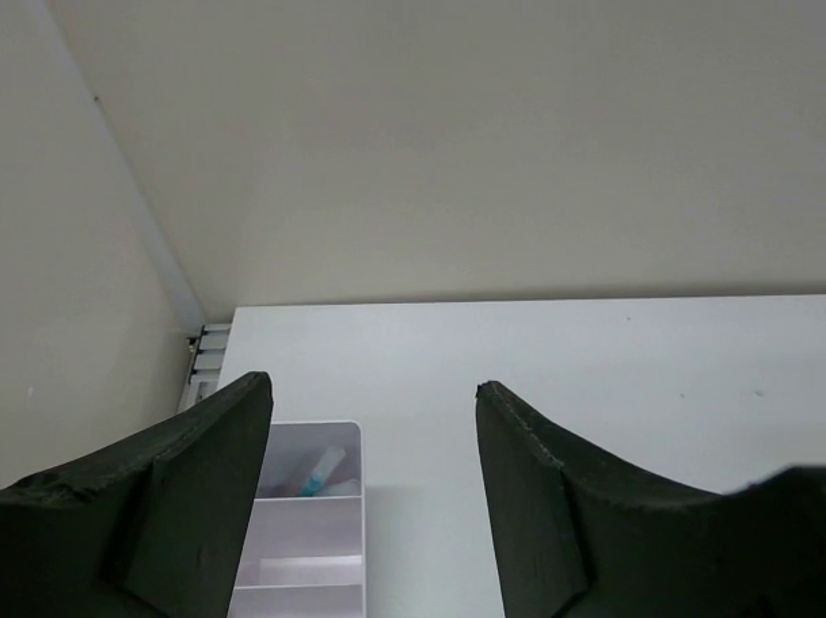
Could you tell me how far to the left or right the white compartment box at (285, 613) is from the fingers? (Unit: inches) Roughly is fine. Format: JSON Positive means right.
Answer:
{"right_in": -3}
